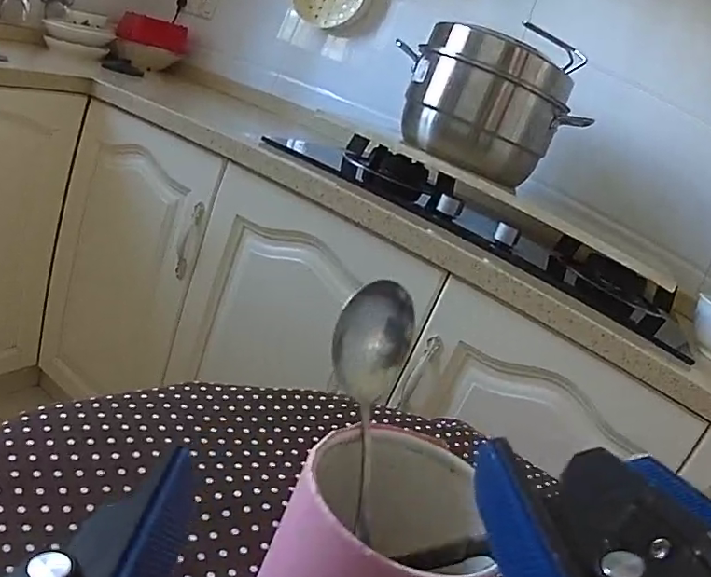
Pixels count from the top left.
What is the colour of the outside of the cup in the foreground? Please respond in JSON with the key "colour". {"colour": "pink"}
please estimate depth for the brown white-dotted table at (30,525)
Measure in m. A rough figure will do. The depth is 0.22 m.
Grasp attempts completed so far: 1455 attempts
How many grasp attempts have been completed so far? 1455 attempts
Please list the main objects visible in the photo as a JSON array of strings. ["spoon", "cup", "polka-dotted tablecloth", "cooking pot", "gas stove", "kitchen cabinets", "countertop", "bowls", "gripper"]
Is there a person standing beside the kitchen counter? No, no person is visible beside the kitchen counter.
